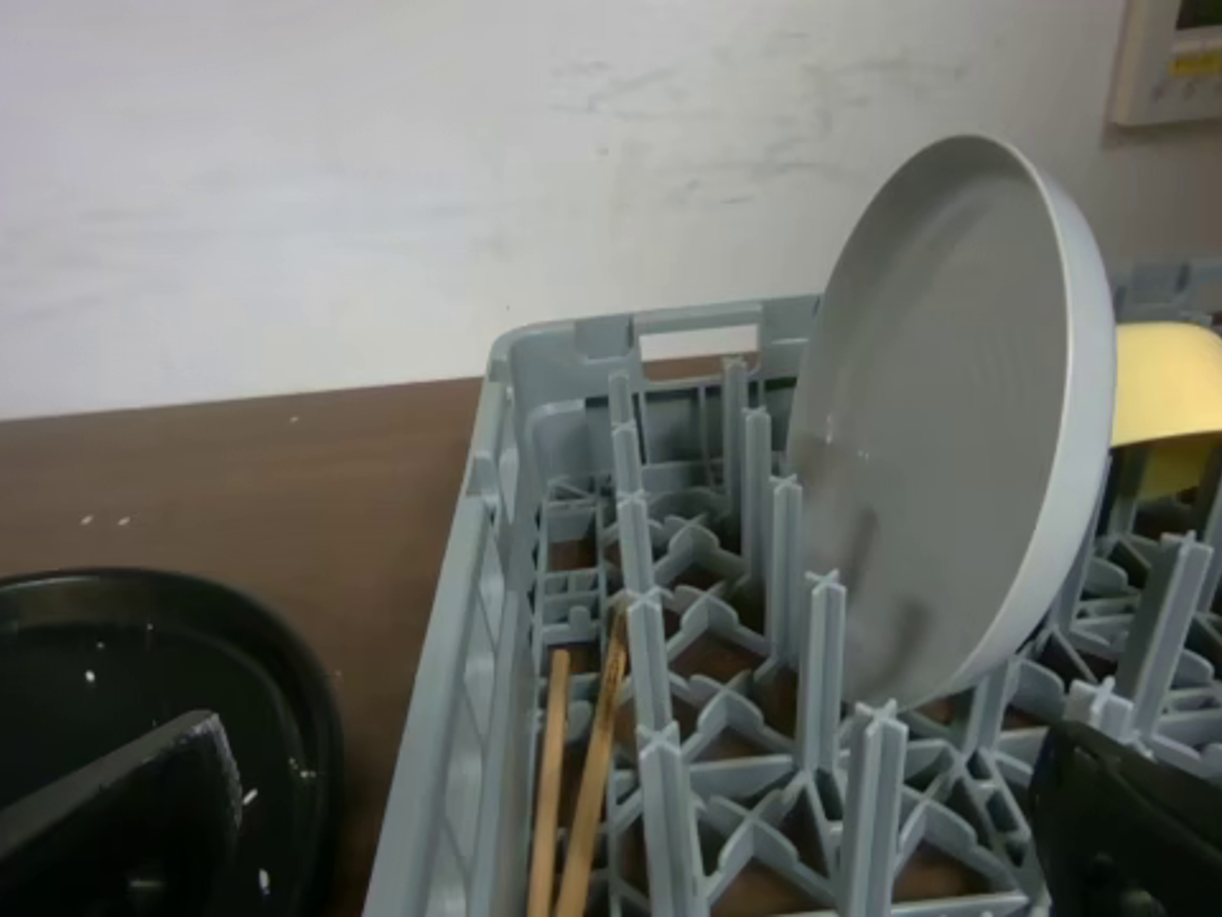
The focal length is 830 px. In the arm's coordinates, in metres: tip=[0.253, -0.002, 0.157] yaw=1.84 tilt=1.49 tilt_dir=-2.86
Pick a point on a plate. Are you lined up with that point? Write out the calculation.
Plate: at (948, 411)
Where the gripper would land if lowered vertically: below the image
Gap right in the image ≈ 0.103 m
Gap up in the image ≈ 0.185 m
Image right, in the arm's axes = (cos(yaw), sin(yaw)) = (cos(1.84), sin(1.84)) = (-0.266, 0.964)
Image up, in the arm's axes = (-sin(yaw), cos(yaw)) = (-0.964, -0.266)
Move = gap right × image right + gap up × image up = 0.103 × (-0.266, 0.964) + 0.185 × (-0.964, -0.266) = (-0.206, 0.050) m
New position = tip + move = (0.253, -0.002) + (-0.206, 0.050) = (0.047, 0.048) m
Length of the move = √((-0.206)² + 0.050²) = 0.212 m
Lined up (within 0.02 m)? 0.212 ≥ 0.02, so no
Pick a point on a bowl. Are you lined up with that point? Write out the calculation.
Bowl: at (1190, 393)
Where the gripper would land if lowered vertically: below the image
Gap right in the image ≈ 0.186 m
Gap up in the image ≈ 0.187 m
Image right, in the arm's axes = (cos(yaw), sin(yaw)) = (cos(1.84), sin(1.84)) = (-0.266, 0.964)
Image up, in the arm's axes = (-sin(yaw), cos(yaw)) = (-0.964, -0.266)
Move = gap right × image right + gap up × image up = 0.186 × (-0.266, 0.964) + 0.187 × (-0.964, -0.266) = (-0.230, 0.130) m
New position = tip + move = (0.253, -0.002) + (-0.230, 0.130) = (0.023, 0.128) m
Length of the move = √((-0.230)² + 0.130²) = 0.264 m
Lined up (within 0.02 m)? 0.264 ≥ 0.02, so no
